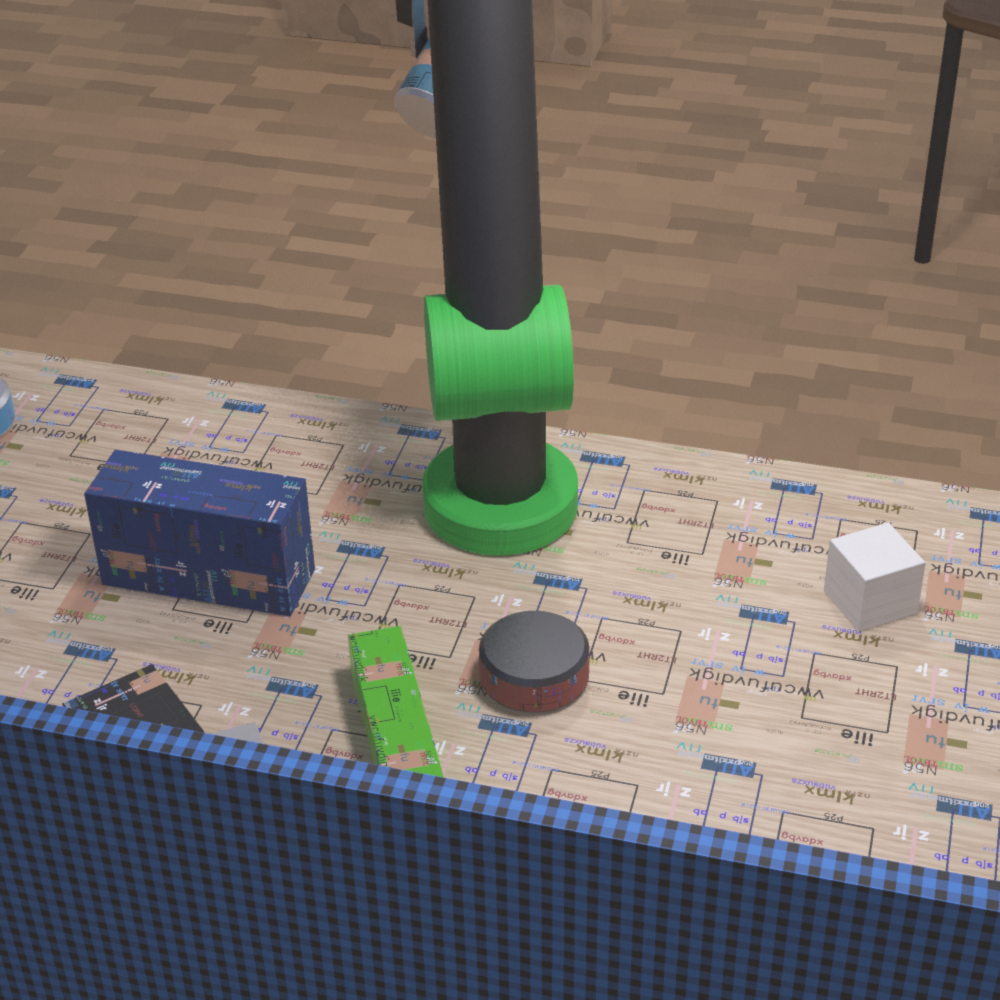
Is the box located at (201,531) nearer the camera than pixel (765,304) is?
yes
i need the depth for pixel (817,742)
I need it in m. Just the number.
1.41
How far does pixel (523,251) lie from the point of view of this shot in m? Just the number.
1.46
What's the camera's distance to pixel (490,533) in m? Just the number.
1.56
